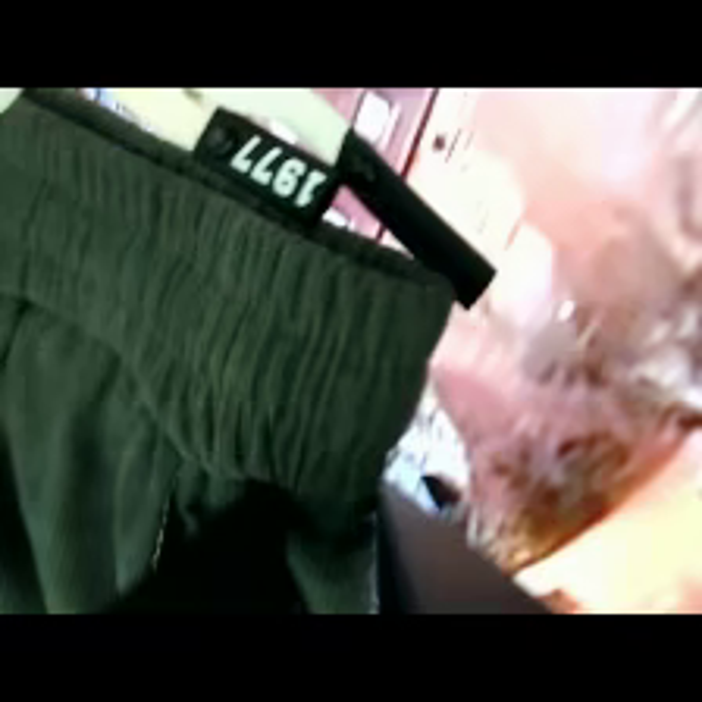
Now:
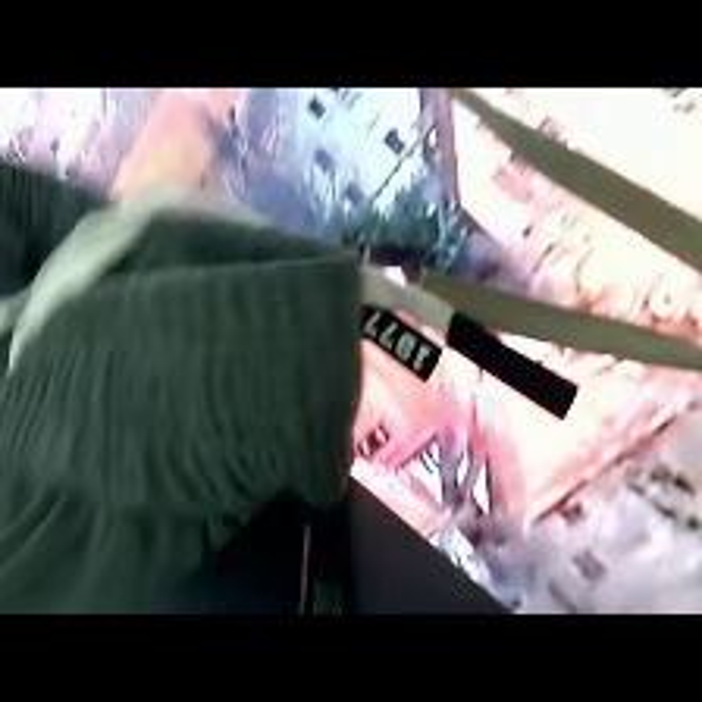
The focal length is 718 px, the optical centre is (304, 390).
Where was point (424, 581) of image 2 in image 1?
on the gripper
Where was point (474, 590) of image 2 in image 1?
on the gripper
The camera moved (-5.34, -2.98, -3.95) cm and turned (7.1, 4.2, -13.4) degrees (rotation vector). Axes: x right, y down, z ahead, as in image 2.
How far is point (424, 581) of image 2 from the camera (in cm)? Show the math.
Match in image 1: it moves with the camera, so can't triangulate
Estimated depth ≈ 13.2 cm
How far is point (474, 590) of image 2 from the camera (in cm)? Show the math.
Match in image 1: it moves with the camera, so can't triangulate
Estimated depth ≈ 12.9 cm
